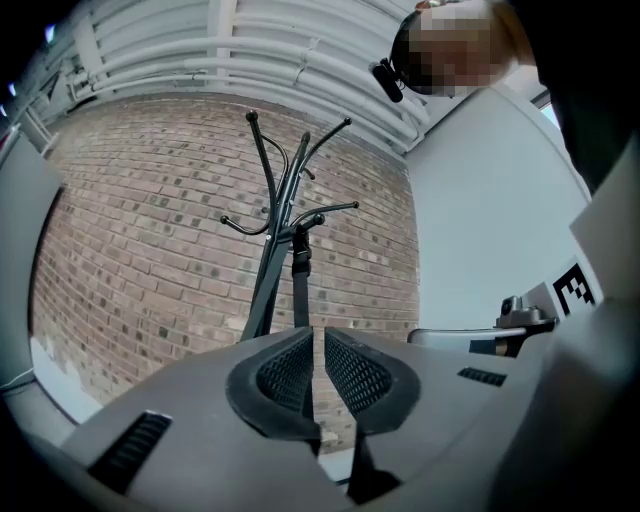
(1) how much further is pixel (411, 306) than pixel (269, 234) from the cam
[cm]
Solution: 51.8
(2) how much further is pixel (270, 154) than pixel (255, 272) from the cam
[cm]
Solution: 14.9
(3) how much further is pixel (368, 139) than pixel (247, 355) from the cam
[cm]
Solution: 104.9
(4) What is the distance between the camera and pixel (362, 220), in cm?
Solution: 83.1
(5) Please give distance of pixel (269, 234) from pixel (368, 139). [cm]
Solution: 137.6
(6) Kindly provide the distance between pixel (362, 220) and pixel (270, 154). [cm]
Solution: 63.5
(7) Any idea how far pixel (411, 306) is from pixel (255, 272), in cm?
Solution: 90.2
